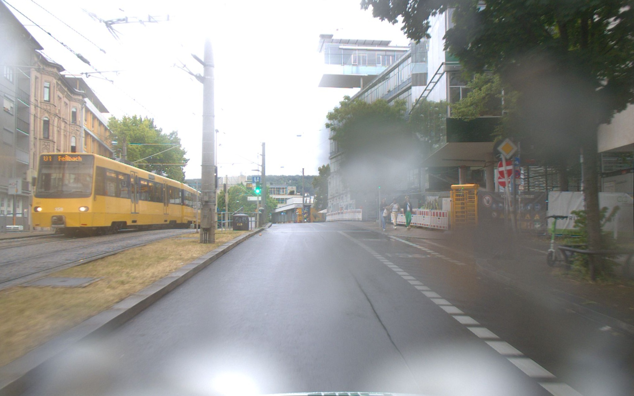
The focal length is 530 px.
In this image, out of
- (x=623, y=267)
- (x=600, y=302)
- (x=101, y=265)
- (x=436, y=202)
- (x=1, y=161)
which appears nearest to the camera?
(x=600, y=302)

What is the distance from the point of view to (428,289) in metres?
9.59

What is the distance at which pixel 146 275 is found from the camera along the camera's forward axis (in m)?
9.66

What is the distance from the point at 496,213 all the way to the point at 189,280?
1848 cm

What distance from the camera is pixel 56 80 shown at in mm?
60031

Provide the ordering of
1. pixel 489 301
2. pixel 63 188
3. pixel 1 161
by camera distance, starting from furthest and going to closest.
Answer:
1. pixel 1 161
2. pixel 63 188
3. pixel 489 301

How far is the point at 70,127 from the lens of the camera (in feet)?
221

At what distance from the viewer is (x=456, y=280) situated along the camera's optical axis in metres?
11.0

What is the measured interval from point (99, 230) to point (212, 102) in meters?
8.78

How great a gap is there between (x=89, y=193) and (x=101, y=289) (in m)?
16.0

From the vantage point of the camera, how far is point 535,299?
886 centimetres

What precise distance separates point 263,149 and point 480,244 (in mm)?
27504

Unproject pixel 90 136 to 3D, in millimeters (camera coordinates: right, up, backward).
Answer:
(-34550, 8284, -79704)

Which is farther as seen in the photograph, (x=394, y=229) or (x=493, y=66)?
(x=394, y=229)

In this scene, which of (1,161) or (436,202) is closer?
(436,202)

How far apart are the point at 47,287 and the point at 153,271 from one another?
2.28 m

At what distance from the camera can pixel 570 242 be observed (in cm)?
1147

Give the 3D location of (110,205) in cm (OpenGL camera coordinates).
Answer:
(-959, -44, -2420)

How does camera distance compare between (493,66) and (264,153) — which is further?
(264,153)

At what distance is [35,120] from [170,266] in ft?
165

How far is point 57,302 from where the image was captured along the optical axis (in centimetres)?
697

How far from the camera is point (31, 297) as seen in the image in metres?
7.38

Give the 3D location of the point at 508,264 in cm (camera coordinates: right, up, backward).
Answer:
(447, -160, -1280)
